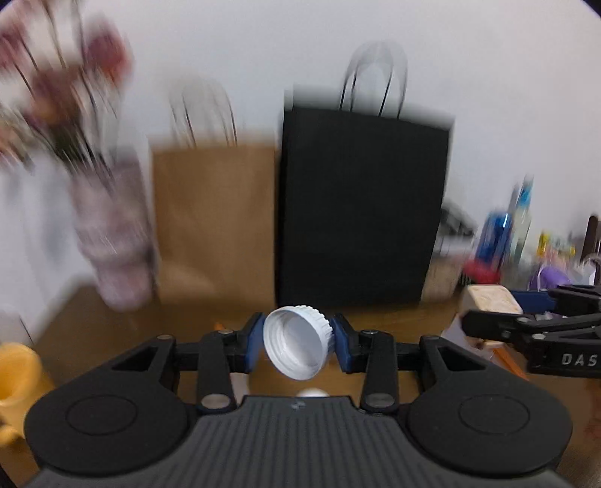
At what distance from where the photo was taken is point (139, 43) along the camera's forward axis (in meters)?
0.322

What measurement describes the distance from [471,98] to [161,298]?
2.360ft

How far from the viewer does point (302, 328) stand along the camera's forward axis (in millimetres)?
140

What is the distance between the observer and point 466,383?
6.0cm

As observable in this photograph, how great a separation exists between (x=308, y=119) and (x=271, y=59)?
0.513ft

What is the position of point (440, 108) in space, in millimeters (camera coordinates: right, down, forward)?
(274, -279, 447)

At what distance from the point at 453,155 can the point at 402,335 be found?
38.2 cm

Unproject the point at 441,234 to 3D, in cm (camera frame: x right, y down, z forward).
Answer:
(24.7, -3.0, 44.5)

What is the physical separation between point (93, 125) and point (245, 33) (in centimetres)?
27.8

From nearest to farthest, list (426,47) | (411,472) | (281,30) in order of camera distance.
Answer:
1. (411,472)
2. (281,30)
3. (426,47)

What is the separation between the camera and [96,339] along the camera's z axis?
12.77 inches

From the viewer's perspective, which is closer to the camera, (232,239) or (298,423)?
(298,423)

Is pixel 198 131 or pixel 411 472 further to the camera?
pixel 198 131

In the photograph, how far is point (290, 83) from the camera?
40.1 centimetres

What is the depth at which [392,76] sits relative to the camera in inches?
16.24

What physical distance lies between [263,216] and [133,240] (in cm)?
20.9

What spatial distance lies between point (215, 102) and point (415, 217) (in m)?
0.370

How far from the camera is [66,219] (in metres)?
0.430

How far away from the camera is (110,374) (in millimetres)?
60

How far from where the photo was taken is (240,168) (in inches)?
15.54

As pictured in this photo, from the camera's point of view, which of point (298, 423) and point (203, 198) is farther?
point (203, 198)

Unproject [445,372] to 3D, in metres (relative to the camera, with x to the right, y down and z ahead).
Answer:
(0.042, 0.035, 0.068)

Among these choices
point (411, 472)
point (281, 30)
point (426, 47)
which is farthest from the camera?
point (426, 47)
